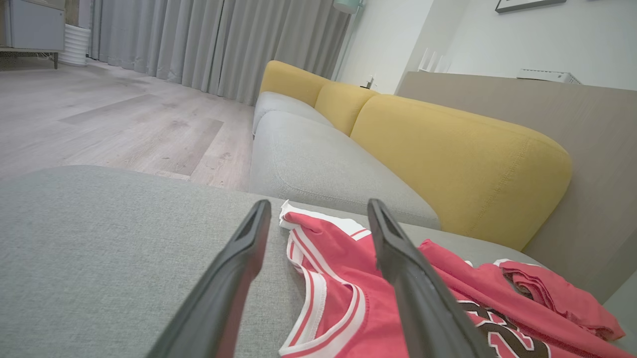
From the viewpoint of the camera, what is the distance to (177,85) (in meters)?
3.032

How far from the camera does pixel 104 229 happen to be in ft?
0.780

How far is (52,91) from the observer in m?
1.478

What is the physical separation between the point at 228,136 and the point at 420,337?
1.983 metres

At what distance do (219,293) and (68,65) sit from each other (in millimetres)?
3355

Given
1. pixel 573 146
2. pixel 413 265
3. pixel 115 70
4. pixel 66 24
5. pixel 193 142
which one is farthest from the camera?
pixel 115 70

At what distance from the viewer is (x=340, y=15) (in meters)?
3.212

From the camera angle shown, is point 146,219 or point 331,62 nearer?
point 146,219

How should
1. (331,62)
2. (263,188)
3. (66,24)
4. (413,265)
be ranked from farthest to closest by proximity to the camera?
(331,62) → (66,24) → (263,188) → (413,265)

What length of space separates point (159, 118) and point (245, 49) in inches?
76.39

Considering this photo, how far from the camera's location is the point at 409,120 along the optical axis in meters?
1.125

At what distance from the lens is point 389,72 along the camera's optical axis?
6.465 feet

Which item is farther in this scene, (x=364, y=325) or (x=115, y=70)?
(x=115, y=70)

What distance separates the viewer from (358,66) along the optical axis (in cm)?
264.4

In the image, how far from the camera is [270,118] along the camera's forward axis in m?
1.309

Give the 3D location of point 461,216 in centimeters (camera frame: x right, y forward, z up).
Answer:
(45.3, 75.7, -8.6)

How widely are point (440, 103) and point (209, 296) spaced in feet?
5.277

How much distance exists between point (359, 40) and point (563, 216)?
2750mm

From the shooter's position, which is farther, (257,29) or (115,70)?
(257,29)

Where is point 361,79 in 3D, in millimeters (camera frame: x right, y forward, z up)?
(449, 2489, 1130)

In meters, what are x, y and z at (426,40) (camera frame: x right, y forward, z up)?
(0.784, 1.715, 1.077)

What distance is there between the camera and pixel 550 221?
0.778 meters

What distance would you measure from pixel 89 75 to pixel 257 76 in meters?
1.802
